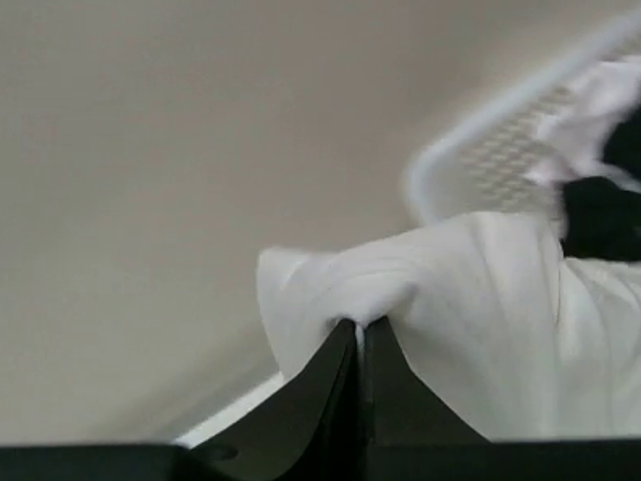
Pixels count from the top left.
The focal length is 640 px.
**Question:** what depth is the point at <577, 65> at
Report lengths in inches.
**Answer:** The point at <577, 65> lies at roughly 17.4 inches from the camera.

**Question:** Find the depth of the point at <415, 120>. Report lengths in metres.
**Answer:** The camera is separated from the point at <415, 120> by 0.453 metres.

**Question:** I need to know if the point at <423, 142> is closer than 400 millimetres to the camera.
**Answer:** Nope.

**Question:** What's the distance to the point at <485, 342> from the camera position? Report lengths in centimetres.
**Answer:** From the lens, the point at <485, 342> is about 17.2 centimetres away.

